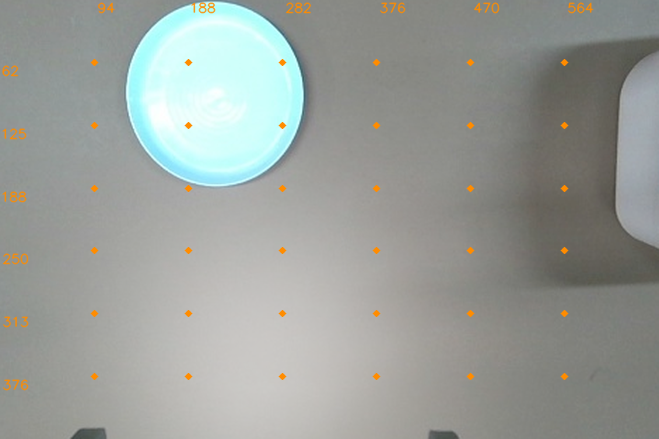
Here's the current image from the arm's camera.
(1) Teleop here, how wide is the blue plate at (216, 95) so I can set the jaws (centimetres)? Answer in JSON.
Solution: {"answer_cm": 18.6}
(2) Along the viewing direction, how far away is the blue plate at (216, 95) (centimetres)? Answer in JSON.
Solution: {"answer_cm": 57.5}
